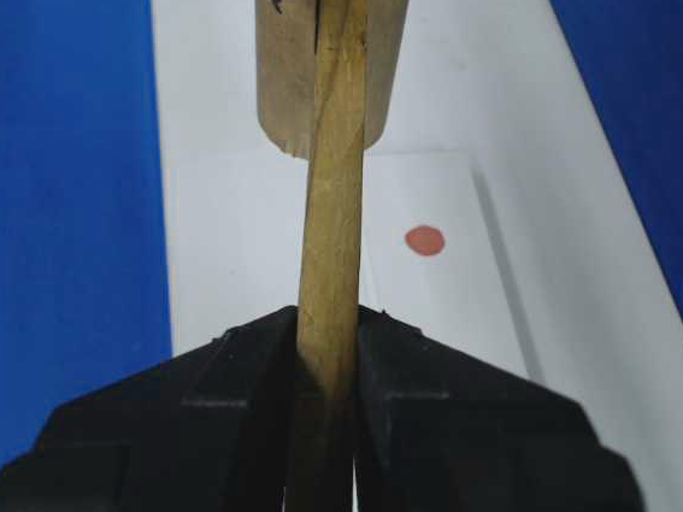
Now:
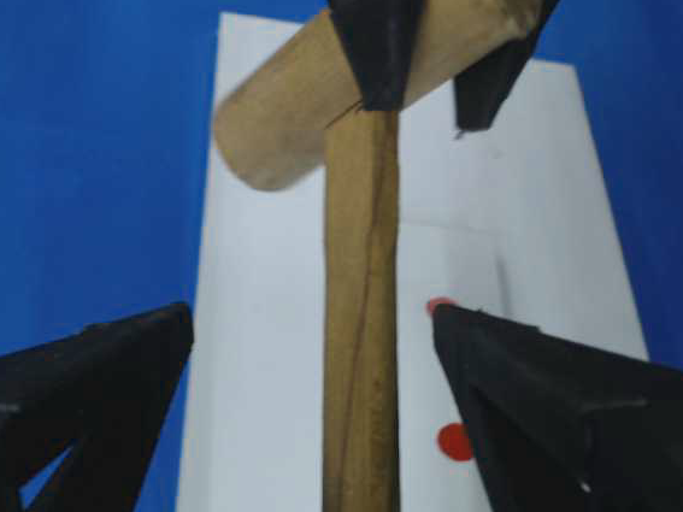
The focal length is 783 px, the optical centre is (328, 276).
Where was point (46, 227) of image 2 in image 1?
[9, 242]
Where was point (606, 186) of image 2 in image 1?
[581, 91]
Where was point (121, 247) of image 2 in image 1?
[87, 248]
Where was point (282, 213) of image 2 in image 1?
[246, 184]
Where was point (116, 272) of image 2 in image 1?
[86, 275]
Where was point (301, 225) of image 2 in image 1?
[267, 192]
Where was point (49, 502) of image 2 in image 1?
on the gripper
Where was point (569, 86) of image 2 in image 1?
out of view
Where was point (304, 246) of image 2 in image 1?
[273, 213]
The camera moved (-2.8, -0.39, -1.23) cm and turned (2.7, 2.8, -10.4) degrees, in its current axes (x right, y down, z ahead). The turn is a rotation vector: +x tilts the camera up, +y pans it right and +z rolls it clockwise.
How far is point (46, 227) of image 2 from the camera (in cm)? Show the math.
In image 1: (9, 242)
Lens distortion: small
Without the rotation = (9, 242) rotated by (-2.7, -2.8, 10.4) degrees = (-27, 217)
Disparity in x = -27 - 46 = -73 px
Pixels from centre = -27 - 328 = -355 px
Depth = (focal length × move right - pixels from centre × move ahead) / disparity = (783 × (-2.8) - (-355) × (-1.23)) / (-73) = (-2192.4 - 436.65) / (-73) = -2629.05 / (-73) = 36.0 cm
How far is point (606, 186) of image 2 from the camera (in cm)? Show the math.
In image 1: (581, 91)
Lens distortion: small
Without the rotation = (581, 91) rotated by (-2.7, -2.8, 10.4) degrees = (563, 176)
Disparity in x = 563 - 606 = -43 px
Pixels from centre = 563 - 328 = 235 px
Depth = (focal length × move right - pixels from centre × move ahead) / disparity = (783 × (-2.8) - 235 × (-1.23)) / (-43) = (-2192.4 - (-289.05)) / (-43) = -1903.35 / (-43) = 44.3 cm
